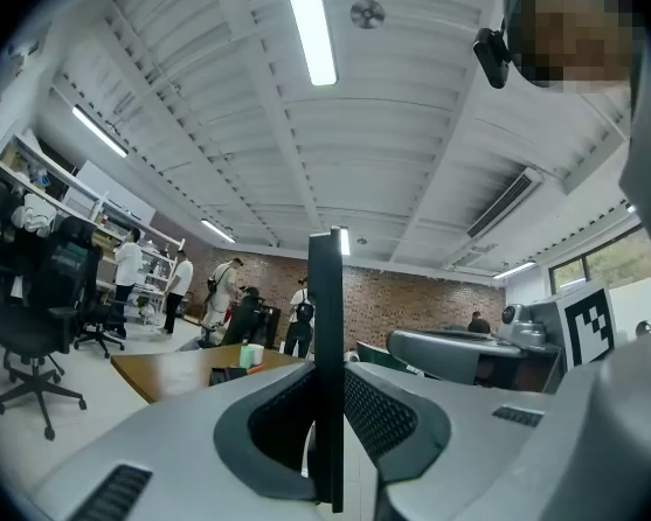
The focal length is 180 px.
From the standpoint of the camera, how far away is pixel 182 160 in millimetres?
2075

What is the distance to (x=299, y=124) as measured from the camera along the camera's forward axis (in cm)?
159.8

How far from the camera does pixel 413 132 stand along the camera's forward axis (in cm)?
148.1

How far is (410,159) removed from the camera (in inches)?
70.94

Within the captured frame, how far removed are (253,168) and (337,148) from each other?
3.859 ft

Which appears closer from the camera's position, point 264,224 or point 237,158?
point 237,158

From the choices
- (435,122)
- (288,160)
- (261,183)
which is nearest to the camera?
(435,122)

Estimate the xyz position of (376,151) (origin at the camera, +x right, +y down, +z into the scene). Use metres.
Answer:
(0.582, -1.269, 1.807)

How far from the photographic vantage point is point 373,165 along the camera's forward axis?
6.566ft

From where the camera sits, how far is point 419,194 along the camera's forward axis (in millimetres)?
2279

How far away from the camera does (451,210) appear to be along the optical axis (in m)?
2.362

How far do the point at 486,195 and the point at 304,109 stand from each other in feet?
8.479

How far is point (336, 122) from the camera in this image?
153.9 cm

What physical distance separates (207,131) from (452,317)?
236.81 inches

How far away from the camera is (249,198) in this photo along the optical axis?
279.6cm

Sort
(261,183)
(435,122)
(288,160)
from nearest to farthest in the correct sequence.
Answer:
1. (435,122)
2. (288,160)
3. (261,183)

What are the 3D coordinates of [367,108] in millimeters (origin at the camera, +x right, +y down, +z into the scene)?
(383, -1456, 1350)

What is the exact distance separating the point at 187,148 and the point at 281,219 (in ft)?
6.234

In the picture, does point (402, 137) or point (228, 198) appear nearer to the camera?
point (402, 137)

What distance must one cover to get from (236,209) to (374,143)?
2.666m

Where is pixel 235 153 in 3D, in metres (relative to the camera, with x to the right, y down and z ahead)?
(-1.173, -1.392, 1.971)

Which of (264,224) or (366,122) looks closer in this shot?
(366,122)

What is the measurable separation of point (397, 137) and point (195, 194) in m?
3.459
